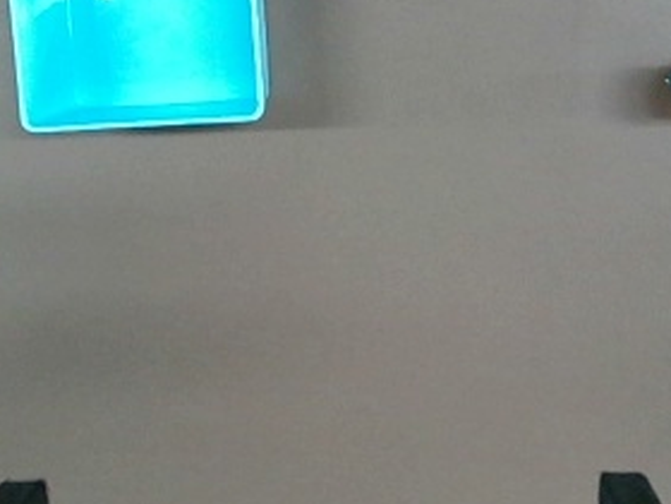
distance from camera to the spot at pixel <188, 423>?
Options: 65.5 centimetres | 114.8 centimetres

65.5 centimetres

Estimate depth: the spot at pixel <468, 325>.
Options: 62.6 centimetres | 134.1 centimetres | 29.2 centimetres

62.6 centimetres

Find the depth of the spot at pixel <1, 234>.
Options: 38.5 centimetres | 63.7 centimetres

63.7 centimetres

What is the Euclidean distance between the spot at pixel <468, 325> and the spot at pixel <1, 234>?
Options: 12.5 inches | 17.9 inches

12.5 inches

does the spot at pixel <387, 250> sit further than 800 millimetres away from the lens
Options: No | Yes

No

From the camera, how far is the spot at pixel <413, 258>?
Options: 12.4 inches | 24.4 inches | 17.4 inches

24.4 inches

